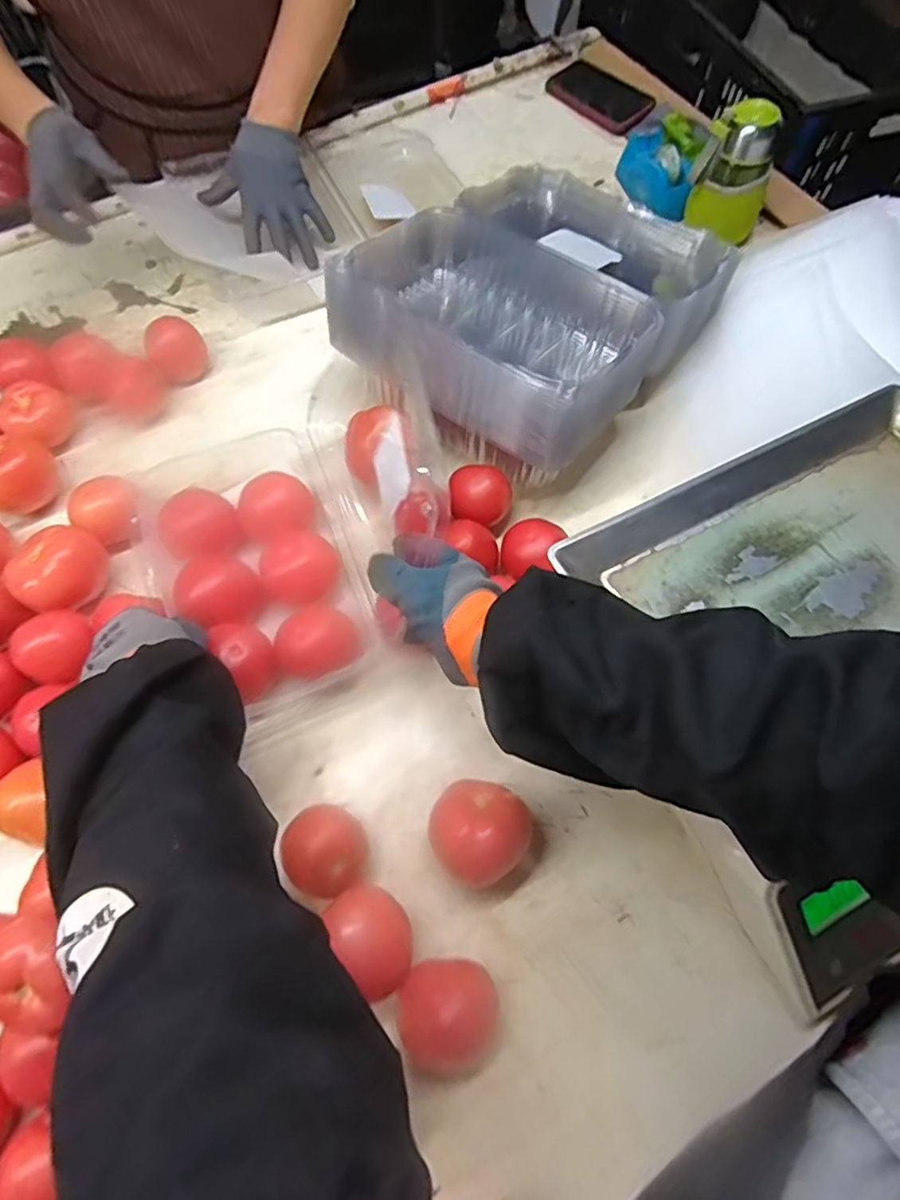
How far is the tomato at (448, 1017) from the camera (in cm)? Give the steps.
Edges: (448, 959), (448, 1077)
True span across the view ≈ 8.2 cm
Span in pixels = 1077 − 959 = 118 px
Focal length ≈ 630 px
Distance = focal length × true span / span in pixels = 630 × 8.2 / 118 = 43.8 cm
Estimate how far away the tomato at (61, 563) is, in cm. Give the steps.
Edges: (0, 577), (109, 576)
True span across the view ≈ 9.9 cm
Span in pixels = √((109 − 0)² + (577 − 576)²) = 109 px
Distance = focal length × true span / span in pixels = 630 × 9.9 / 109 = 57.2 cm
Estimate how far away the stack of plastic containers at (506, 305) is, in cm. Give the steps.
Edges: (331, 259), (591, 447)
True span across the view ≈ 33.3 cm
Span in pixels = √((591 − 331)² + (447 − 259)²) = 321 px
Distance = focal length × true span / span in pixels = 630 × 33.3 / 321 = 65.4 cm
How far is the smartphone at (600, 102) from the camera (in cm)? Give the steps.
Edges: (558, 72), (642, 121)
True span across the view ≈ 14.0 cm
Span in pixels = √((642 − 558)² + (121 − 72)²) = 97 px
Distance = focal length × true span / span in pixels = 630 × 14.0 / 97 = 90.9 cm
